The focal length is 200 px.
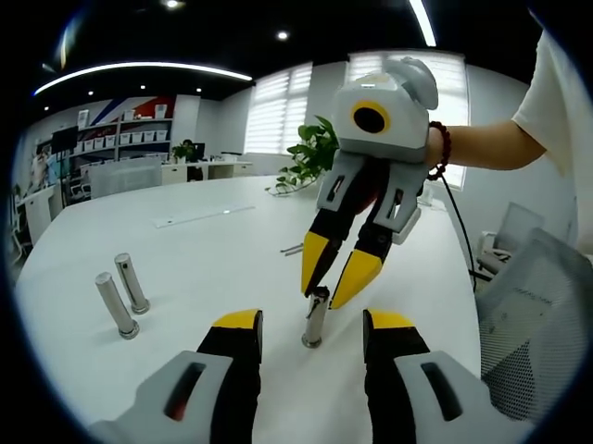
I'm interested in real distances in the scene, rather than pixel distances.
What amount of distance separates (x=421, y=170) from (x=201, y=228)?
15.48 inches

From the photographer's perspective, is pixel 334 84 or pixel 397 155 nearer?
pixel 397 155

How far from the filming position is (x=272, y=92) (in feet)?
10.67

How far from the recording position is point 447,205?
6.081 ft

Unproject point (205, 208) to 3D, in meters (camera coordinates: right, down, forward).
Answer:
(-0.294, -0.048, 0.491)

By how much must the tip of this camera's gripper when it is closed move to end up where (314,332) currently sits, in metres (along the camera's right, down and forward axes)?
(0.000, 0.032, 0.033)

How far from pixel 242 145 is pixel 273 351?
460.1 centimetres

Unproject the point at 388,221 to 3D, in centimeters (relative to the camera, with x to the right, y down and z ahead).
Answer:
(5.6, -0.3, 13.3)

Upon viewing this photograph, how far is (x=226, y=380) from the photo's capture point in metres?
0.04

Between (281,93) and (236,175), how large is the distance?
6.014ft

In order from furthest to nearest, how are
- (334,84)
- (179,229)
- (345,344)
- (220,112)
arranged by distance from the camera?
1. (220,112)
2. (334,84)
3. (179,229)
4. (345,344)

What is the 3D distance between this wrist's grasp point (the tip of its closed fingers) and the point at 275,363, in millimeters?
67

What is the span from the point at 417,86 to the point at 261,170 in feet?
12.65

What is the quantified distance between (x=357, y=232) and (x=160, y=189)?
0.85m

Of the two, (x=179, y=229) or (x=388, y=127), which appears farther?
(x=179, y=229)

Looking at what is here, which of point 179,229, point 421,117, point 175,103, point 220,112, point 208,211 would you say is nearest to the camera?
point 421,117

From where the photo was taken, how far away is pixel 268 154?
350.8cm

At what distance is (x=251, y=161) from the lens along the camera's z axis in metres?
3.83

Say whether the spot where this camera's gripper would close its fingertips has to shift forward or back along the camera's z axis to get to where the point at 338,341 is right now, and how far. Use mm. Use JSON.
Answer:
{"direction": "forward", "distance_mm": 47}

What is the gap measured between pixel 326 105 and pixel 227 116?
318.6cm

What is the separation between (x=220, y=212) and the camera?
0.48 m

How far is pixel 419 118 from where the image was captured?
0.11 metres

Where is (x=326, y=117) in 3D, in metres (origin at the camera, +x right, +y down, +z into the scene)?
(0.245, -1.633, 2.616)

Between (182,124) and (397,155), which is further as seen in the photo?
(182,124)

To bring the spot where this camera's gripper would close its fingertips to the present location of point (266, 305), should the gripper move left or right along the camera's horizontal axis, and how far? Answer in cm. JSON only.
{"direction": "left", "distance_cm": 5.2}

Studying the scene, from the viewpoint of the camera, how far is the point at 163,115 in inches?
128.67

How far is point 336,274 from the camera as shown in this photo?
279 millimetres
